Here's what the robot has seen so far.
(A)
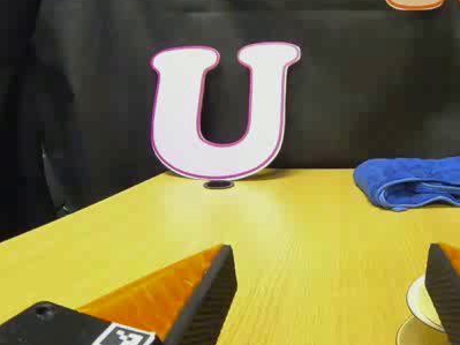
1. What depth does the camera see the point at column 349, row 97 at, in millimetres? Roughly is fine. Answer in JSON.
{"estimate_mm": 634}
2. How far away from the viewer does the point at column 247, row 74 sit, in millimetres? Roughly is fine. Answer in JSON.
{"estimate_mm": 678}
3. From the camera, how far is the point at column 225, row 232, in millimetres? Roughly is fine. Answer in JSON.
{"estimate_mm": 437}
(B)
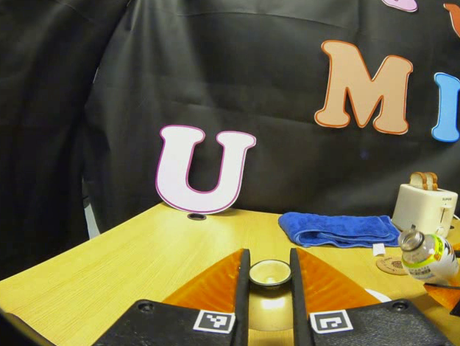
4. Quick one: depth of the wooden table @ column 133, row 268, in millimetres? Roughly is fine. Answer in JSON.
{"estimate_mm": 339}
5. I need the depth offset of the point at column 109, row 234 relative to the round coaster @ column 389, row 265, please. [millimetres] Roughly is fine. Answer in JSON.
{"estimate_mm": 80}
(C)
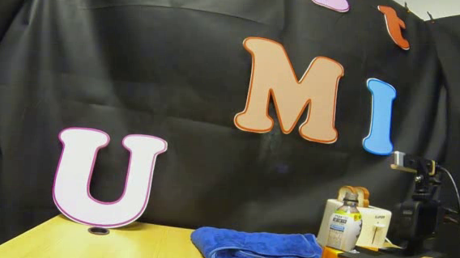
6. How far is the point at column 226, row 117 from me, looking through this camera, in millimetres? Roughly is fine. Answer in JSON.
{"estimate_mm": 717}
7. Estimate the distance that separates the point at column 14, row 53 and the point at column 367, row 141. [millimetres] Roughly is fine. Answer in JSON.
{"estimate_mm": 1108}
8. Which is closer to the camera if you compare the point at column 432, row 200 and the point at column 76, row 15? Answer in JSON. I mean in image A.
{"estimate": "point at column 432, row 200"}
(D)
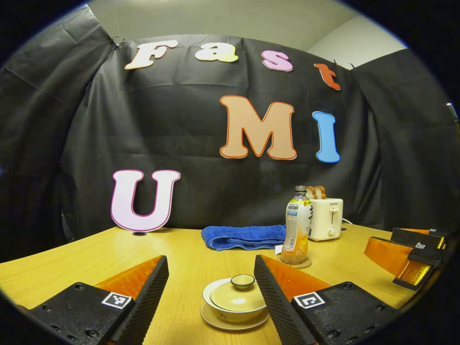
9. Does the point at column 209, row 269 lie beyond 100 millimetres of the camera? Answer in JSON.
{"estimate": true}
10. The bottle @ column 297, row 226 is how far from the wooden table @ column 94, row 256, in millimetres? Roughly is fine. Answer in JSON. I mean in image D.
{"estimate_mm": 476}
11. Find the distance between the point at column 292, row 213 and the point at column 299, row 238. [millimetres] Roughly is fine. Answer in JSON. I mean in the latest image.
{"estimate_mm": 65}
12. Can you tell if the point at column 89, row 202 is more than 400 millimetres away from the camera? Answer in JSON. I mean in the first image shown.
{"estimate": true}
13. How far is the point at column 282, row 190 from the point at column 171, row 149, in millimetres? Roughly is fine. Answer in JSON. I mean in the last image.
{"estimate_mm": 511}
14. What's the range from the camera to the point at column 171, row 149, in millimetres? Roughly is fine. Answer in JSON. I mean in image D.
{"estimate_mm": 681}
